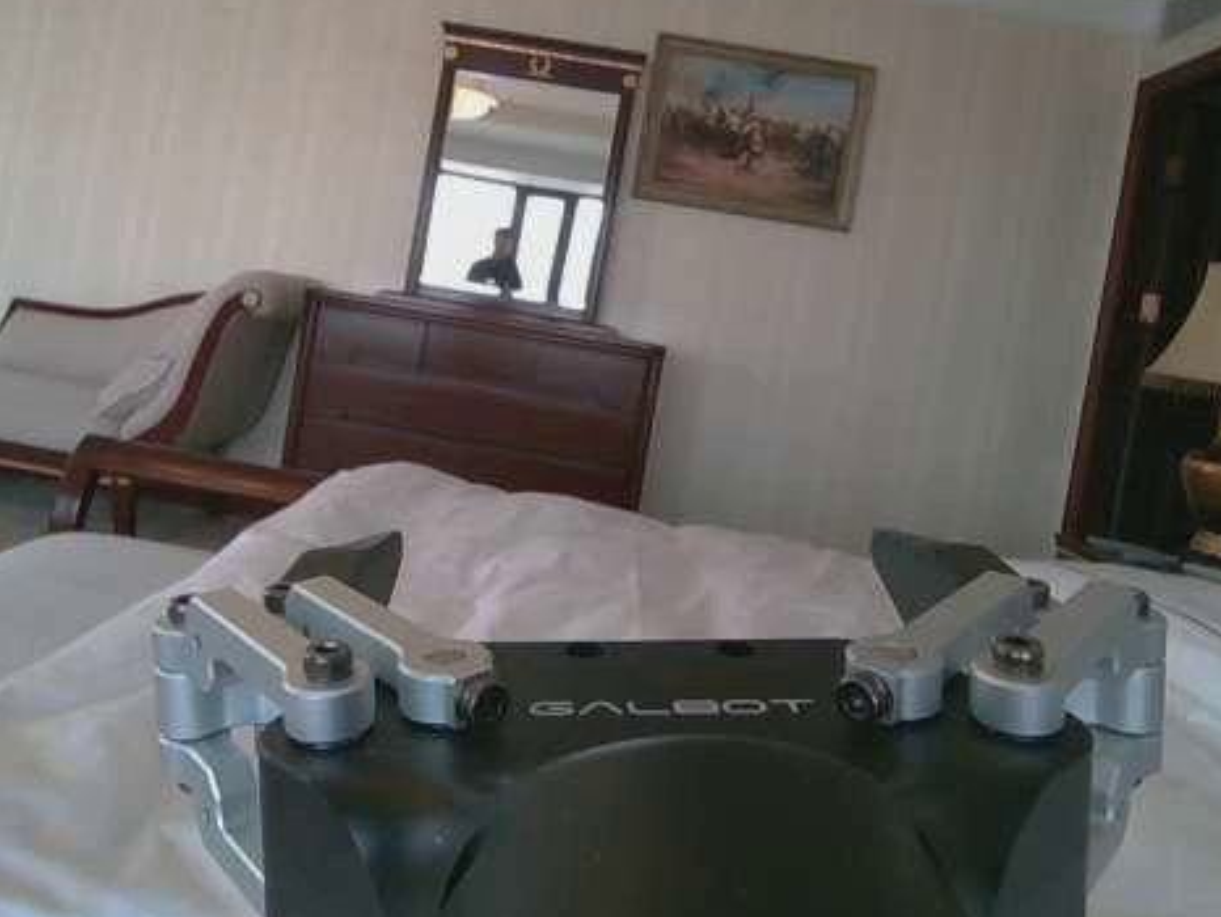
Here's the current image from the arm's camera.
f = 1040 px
Confirm or deny: the framed painting at (750,129) is wider than 0.44 m. Yes or no? yes
At what distance from the camera does the framed painting at (750,129) appear in m? Reply in plain English. Somewhere near 3.68 m.
I need the actual distance from the framed painting at (750,129) to the dark dresser at (507,399), not the on-screen one. I need it in m. Reply in plain English. Just about 1.32 m.
